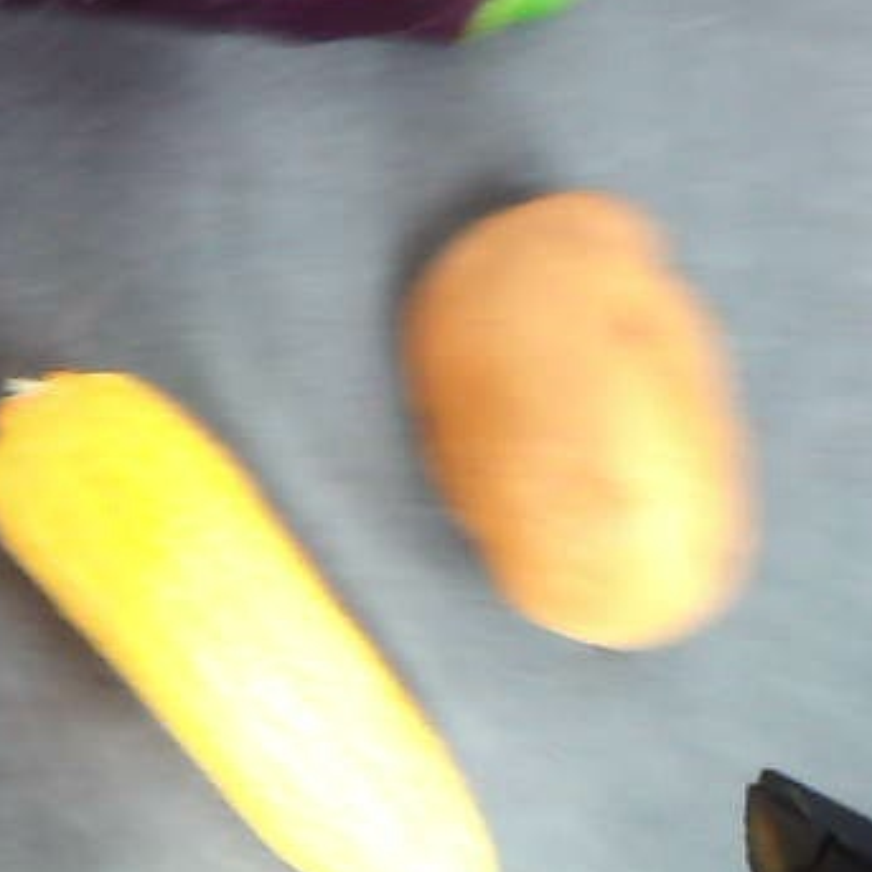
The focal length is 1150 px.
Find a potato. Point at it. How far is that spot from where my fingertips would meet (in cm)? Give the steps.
Where the fingertips would meet: pixel (362, 815), depth ≈ 13.3 cm
Potato: pixel (575, 415), depth ≈ 21.8 cm
Ahead = object depth − fingertip depth = 21.8 − 13.3 = 8.5 cm
Right of the fingertips ≈ 4.0 cm
Down from the fingertips ≈ -5.8 cm
Distance = √(ahead² + right² + down²) = √(8.5² + 4.0² + (-5.8)²) = 11.0 cm
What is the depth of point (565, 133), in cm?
28.3
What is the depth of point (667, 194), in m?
0.290
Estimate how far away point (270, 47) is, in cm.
26.1
